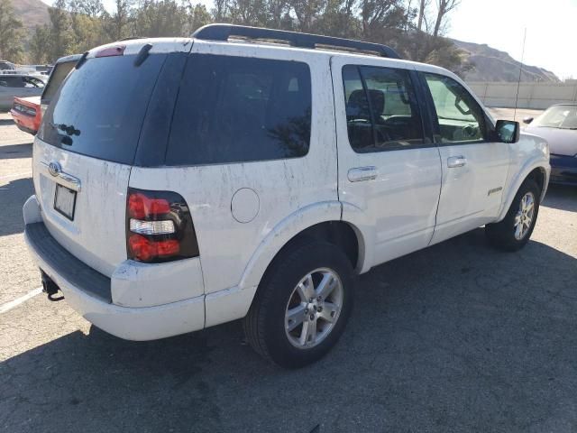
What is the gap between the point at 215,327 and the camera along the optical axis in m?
3.50

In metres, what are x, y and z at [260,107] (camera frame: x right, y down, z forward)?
(-0.16, -0.60, 2.59)

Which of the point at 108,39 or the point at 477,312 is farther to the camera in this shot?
the point at 108,39

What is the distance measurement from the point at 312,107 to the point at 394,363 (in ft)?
5.67

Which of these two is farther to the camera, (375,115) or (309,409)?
(375,115)

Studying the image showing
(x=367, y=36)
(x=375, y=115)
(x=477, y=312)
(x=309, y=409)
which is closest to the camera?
(x=309, y=409)

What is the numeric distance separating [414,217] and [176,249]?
199cm

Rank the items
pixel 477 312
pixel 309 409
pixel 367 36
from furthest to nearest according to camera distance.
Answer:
pixel 367 36 > pixel 477 312 > pixel 309 409

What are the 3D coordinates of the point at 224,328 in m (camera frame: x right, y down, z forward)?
(-0.48, 0.83, 3.47)

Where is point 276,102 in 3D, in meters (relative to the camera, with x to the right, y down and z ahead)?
(-0.07, -0.65, 2.67)

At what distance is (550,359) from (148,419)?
2.60 m

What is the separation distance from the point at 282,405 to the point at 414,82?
8.24ft

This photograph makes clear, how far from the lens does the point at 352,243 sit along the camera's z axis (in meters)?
3.31

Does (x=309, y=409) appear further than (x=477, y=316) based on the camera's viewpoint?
No

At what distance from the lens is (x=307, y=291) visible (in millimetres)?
2898

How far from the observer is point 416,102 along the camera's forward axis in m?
3.58

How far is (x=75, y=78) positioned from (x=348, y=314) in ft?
7.77

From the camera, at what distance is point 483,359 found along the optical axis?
10.3 ft

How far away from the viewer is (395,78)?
3.48 meters

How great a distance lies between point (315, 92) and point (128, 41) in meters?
1.15

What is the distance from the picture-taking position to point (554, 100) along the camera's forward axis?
119 feet

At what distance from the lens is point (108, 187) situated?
2299 mm

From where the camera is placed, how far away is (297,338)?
2.96m
